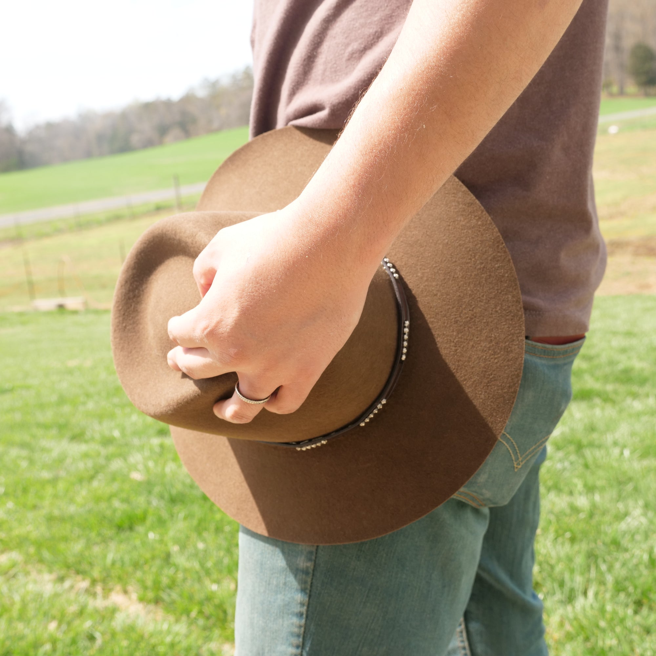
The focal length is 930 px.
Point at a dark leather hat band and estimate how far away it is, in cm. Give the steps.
Pixel: (389, 380)
Opposite edges: (305, 450), (406, 299)
Apparent span = √((406 - 305)² + (450 - 299)²) = 182 px
Physical span ≈ 14.4 cm
Distance = focal length × physical span / apparent span = 930 × 14.4 / 182 = 73.6 cm
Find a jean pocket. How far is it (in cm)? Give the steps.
Pixel: (526, 424)
Opposite edges: (481, 507), (584, 338)
Apparent span = √((584 - 481)² + (507 - 338)²) = 198 px
Physical span ≈ 16.4 cm
Distance = focal length × physical span / apparent span = 930 × 16.4 / 198 = 77.0 cm
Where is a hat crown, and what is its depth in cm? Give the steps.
Pixel: (196, 398)
Opposite edges: (115, 301), (379, 392)
Apparent span = √((379 - 115)² + (392 - 301)²) = 279 px
Physical span ≈ 21.6 cm
Distance = focal length × physical span / apparent span = 930 × 21.6 / 279 = 72.0 cm
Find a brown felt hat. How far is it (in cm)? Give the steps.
Pixel: (357, 379)
Opposite edges: (114, 311), (511, 402)
Apparent span = √((511 - 114)² + (402 - 311)²) = 407 px
Physical span ≈ 32.3 cm
Distance = focal length × physical span / apparent span = 930 × 32.3 / 407 = 73.8 cm
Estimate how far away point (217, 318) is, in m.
0.62
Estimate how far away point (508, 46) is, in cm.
60.0
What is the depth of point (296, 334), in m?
0.63
